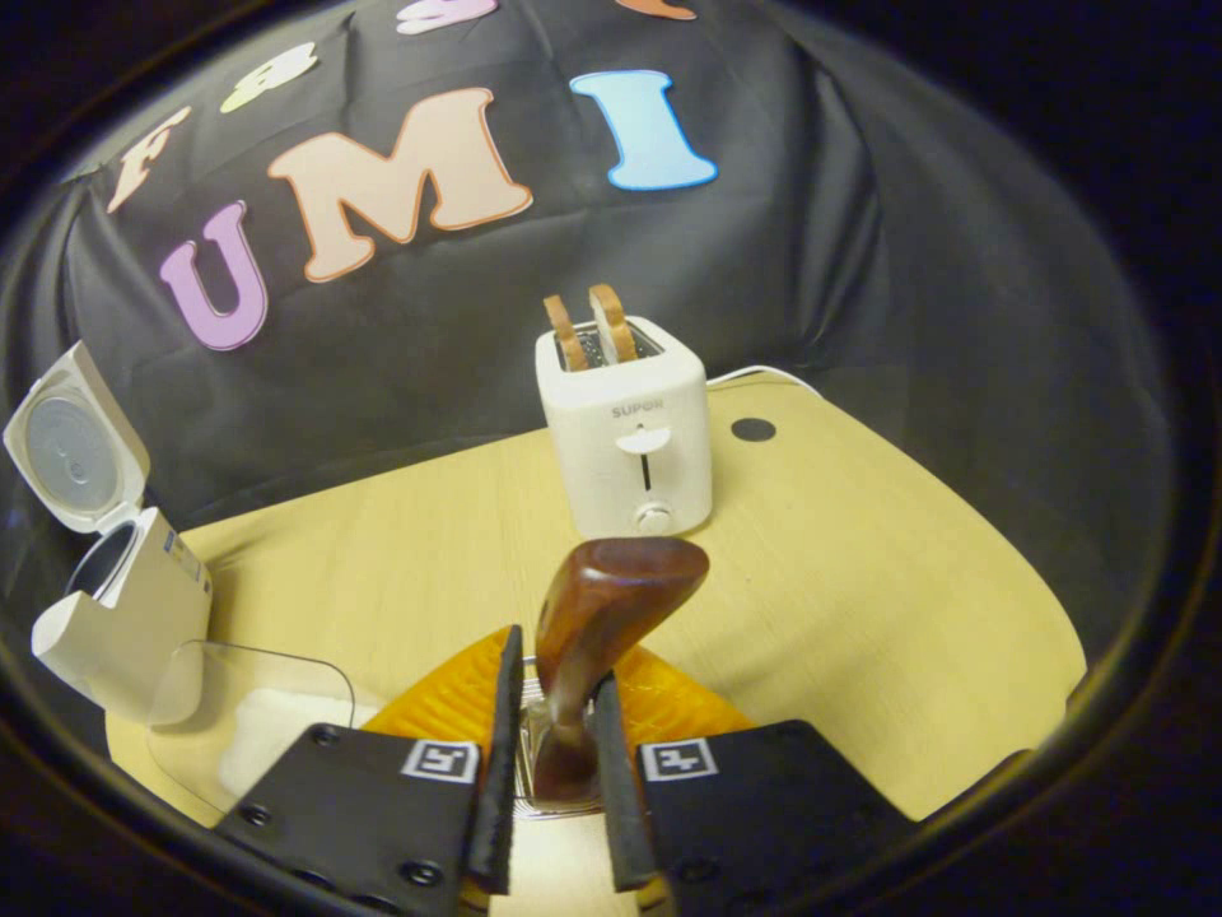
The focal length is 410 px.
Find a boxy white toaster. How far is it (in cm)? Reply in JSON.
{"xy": [625, 405], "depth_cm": 26.8}
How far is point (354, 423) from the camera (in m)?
0.654
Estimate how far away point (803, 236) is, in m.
0.469
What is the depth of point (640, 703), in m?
0.092
